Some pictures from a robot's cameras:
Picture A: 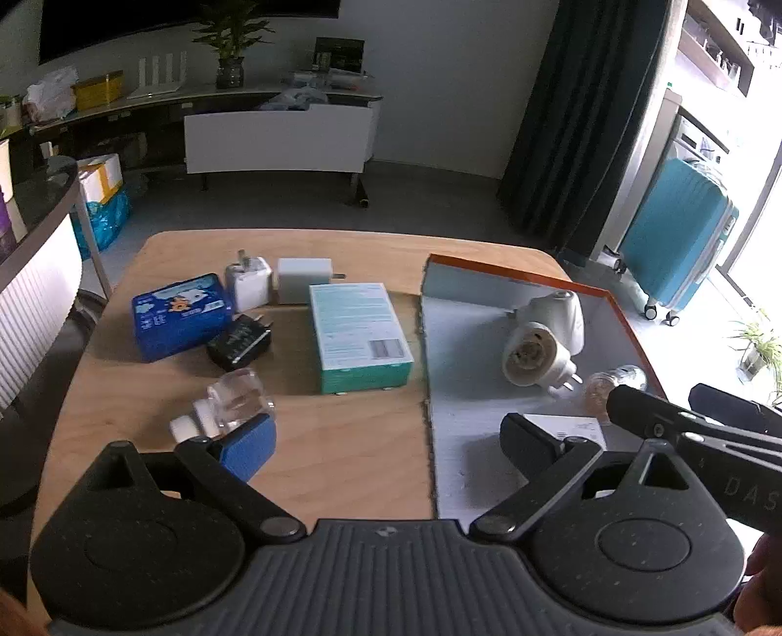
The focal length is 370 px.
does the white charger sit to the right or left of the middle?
left

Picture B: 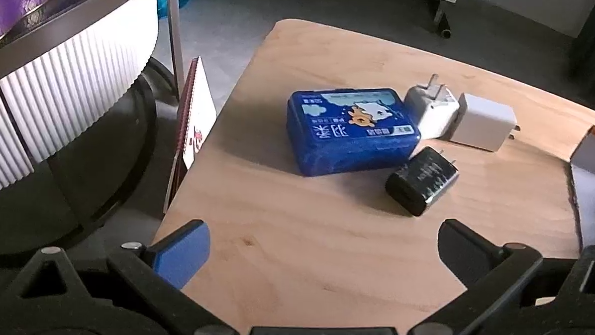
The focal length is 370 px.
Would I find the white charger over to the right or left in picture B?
right

